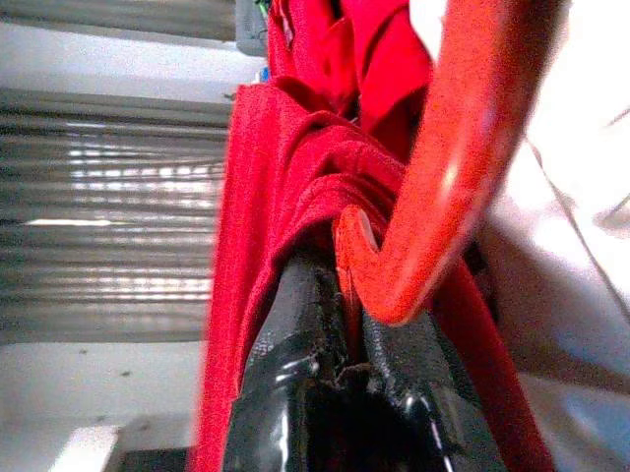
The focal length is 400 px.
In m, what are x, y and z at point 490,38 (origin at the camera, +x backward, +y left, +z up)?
(-0.036, -0.016, 0.018)

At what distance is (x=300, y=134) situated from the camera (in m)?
0.131

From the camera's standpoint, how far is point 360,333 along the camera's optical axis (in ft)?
0.219

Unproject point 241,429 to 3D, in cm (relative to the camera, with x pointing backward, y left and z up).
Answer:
(-5.5, 1.0, -2.8)

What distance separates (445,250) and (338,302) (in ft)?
0.071

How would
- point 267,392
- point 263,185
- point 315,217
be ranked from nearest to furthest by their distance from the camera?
point 267,392
point 315,217
point 263,185

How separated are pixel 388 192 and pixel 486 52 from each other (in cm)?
5.3

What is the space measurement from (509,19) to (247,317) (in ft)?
0.230

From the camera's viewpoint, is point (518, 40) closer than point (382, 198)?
Yes

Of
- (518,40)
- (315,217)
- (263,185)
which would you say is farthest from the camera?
(263,185)

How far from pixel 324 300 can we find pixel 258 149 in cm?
9.0

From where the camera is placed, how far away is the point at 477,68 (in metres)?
0.038

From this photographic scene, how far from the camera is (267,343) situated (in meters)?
0.062

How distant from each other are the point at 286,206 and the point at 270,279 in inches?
1.14

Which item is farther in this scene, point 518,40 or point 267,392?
point 267,392

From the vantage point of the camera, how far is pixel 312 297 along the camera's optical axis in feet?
0.223

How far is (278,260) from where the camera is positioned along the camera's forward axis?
0.084 meters

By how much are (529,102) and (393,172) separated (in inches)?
2.03

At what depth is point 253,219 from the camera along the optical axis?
12.7cm

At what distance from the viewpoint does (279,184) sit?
0.406 ft

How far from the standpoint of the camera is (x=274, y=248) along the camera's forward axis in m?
0.095

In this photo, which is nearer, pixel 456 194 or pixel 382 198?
pixel 456 194

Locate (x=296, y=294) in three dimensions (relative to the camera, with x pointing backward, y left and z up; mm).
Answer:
(-69, 3, -11)
